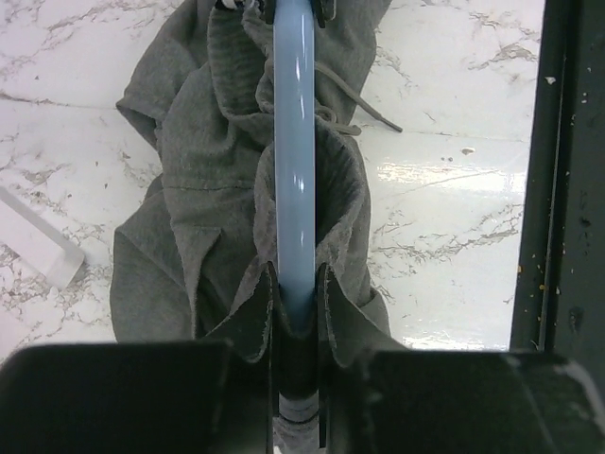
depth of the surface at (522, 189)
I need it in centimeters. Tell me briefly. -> Relative to the camera, the surface at (522, 189) sits at a depth of 28.8 centimeters.
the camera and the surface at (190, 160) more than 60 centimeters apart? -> no
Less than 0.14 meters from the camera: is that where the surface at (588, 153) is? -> no
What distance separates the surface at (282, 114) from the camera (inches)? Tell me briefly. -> Along the camera's viewing axis, the surface at (282, 114) is 4.2 inches out.
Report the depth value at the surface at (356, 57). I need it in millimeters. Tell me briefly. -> The range from the camera to the surface at (356, 57) is 283 millimeters.
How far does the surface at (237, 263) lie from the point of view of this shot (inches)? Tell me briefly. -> The distance from the camera to the surface at (237, 263) is 9.6 inches.
